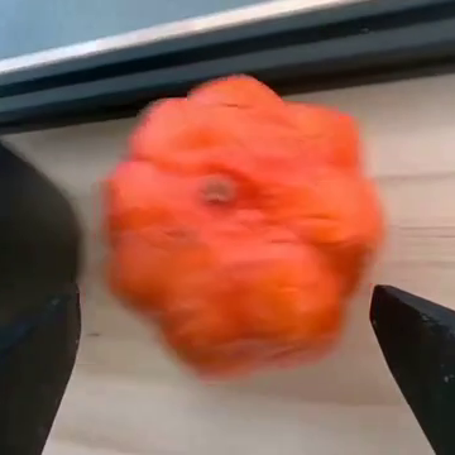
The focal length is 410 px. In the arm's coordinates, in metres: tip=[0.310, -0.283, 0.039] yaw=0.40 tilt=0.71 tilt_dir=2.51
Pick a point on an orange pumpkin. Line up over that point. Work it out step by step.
Orange pumpkin: at (235, 228)
Spot straight below the gripper: (232, 299)
Gap right in the image ≈ 0.008 m
Gap up in the image ≈ 0.015 m
Image right, in the arm's axes = (cos(yaw), sin(yaw)) = (cos(0.40), sin(0.40)) = (0.921, 0.389)
Image up, in the arm's axes = (-sin(yaw), cos(yaw)) = (-0.389, 0.921)
Move = gap right · image right + gap up · image up = 0.008 · (0.921, 0.389) + 0.015 · (-0.389, 0.921) = (0.002, 0.017) m
New position = tip + move = (0.310, -0.283) + (0.002, 0.017) = (0.312, -0.266) m
Distance to move = √(0.002² + 0.017²) = 0.017 m
Lined up before the move (within 0.02 m)? 0.017 < 0.02, so yes
